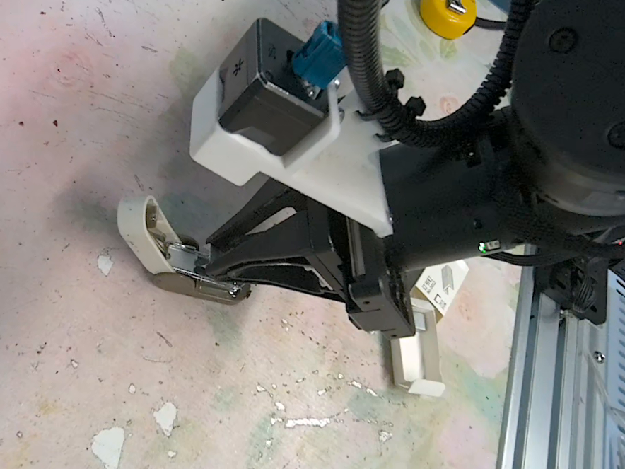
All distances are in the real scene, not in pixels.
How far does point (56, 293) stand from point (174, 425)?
10.0cm

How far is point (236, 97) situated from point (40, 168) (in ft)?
0.642

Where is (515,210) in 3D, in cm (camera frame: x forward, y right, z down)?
(19.7, 7.1, -0.8)

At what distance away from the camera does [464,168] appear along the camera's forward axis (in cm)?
20.3

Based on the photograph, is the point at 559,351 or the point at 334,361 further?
the point at 559,351

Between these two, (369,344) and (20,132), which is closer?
(20,132)

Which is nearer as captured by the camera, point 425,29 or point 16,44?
point 16,44

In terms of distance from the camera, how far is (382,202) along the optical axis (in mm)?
205

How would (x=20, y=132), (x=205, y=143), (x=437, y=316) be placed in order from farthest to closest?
(x=437, y=316) → (x=20, y=132) → (x=205, y=143)

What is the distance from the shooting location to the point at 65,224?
27.3 centimetres

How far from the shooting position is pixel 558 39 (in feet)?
0.440

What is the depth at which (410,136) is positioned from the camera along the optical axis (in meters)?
0.195

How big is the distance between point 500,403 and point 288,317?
18.3cm

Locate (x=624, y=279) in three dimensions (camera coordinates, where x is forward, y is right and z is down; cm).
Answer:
(53.5, 28.7, 4.0)

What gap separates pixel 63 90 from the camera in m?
0.306

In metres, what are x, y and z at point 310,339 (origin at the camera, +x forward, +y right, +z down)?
(0.334, -0.005, 0.068)

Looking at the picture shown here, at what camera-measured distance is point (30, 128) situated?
0.932ft

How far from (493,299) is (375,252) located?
0.881 feet

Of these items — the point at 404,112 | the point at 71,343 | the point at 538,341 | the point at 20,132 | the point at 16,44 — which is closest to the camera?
the point at 404,112

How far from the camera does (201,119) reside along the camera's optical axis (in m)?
0.166

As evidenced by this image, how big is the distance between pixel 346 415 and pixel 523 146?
0.224 m

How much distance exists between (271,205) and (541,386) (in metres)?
0.303

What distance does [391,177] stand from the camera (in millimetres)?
214
